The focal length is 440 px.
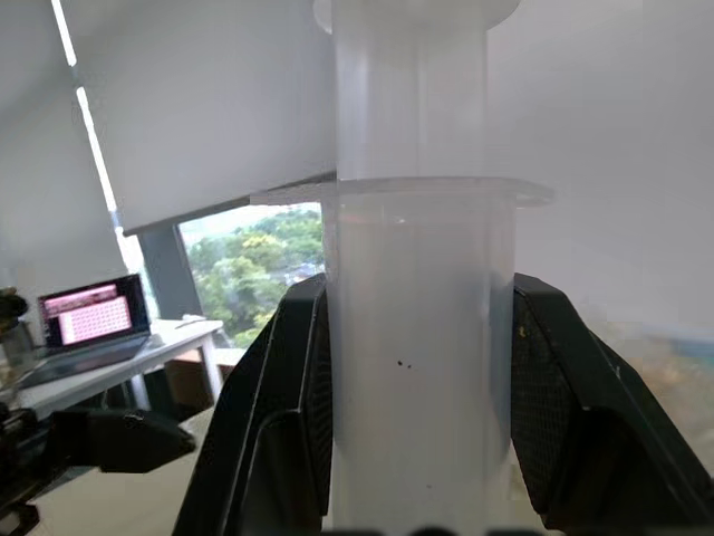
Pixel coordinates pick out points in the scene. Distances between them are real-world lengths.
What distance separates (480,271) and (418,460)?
3.7 cm

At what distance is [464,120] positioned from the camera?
8.5 cm

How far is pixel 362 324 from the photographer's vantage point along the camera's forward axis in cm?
8.1

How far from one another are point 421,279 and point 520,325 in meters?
0.020

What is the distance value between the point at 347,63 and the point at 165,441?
0.599 feet

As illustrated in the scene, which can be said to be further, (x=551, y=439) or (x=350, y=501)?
(x=350, y=501)

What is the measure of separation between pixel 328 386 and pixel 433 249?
0.105 feet

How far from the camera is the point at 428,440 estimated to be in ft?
0.263

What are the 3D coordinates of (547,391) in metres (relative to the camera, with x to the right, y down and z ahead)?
(0.031, 0.019, 0.068)

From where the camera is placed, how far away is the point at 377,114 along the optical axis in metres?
0.084

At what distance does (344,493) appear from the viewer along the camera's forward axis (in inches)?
3.50

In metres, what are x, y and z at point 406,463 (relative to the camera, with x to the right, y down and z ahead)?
(0.010, 0.037, 0.082)

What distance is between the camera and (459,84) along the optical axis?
8.4 cm

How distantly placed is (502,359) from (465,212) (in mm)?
28

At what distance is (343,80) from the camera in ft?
0.282

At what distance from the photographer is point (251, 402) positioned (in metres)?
0.062

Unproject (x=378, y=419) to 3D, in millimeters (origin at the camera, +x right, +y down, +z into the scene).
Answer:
(5, 28, 82)

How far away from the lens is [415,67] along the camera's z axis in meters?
0.082
